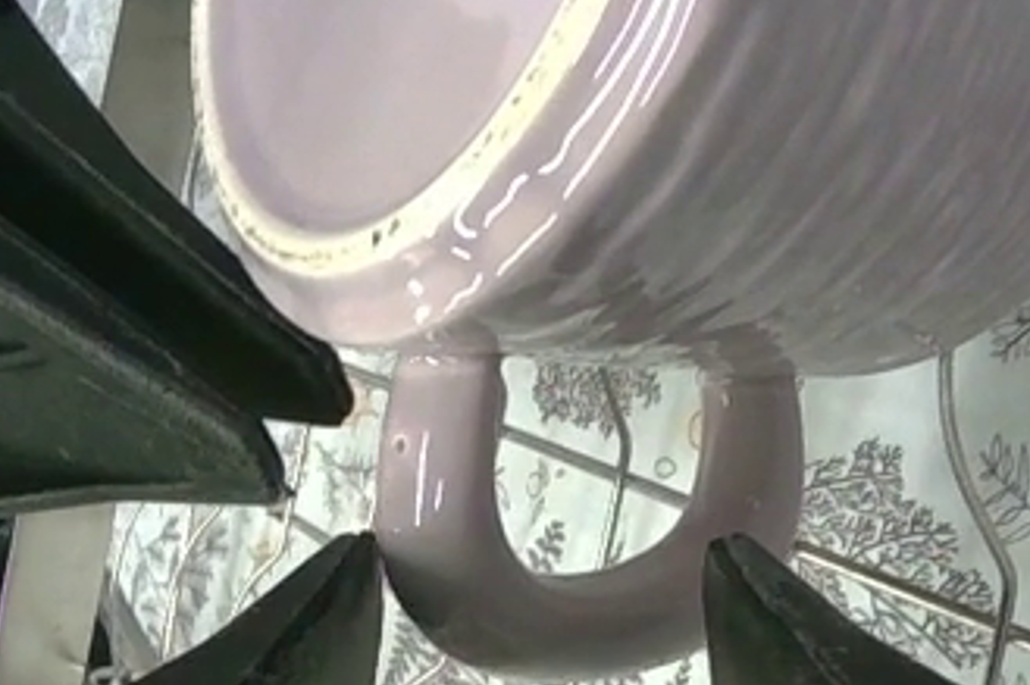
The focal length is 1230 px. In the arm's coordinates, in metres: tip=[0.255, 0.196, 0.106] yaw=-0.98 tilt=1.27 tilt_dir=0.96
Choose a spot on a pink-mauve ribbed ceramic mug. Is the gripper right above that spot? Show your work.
Pink-mauve ribbed ceramic mug: at (696, 1)
Spot straight below the gripper: (543, 558)
Offset right in the picture ≈ 0.058 m
Offset up in the picture ≈ 0.036 m
Picture right, in the arm's axes = (cos(yaw), sin(yaw)) = (cos(-0.98), sin(-0.98)) = (0.557, -0.830)
Picture up, in the arm's axes = (-sin(yaw), cos(yaw)) = (0.830, 0.557)
Move = offset right * picture right + offset up * picture up = 0.058 * (0.557, -0.830) + 0.036 * (0.830, 0.557) = (0.062, -0.028) m
New position = tip + move = (0.255, 0.196) + (0.062, -0.028) = (0.317, 0.168) m
Distance to move = sqrt(0.062^2 + (-0.028)^2) = 0.068 m
Lined up (within 0.02 m)? 0.068 >= 0.02, so no
